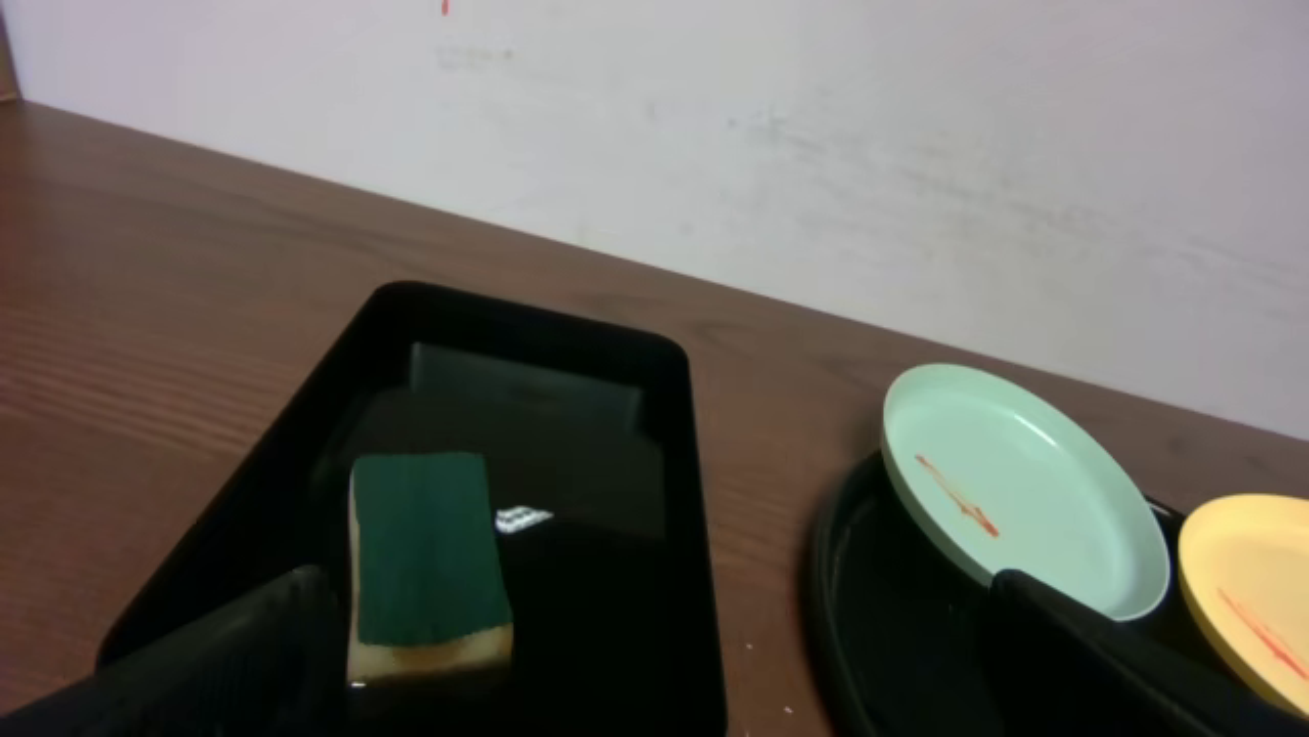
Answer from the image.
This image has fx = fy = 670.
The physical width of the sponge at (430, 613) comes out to 6 centimetres.
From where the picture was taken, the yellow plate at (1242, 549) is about 42 centimetres away.
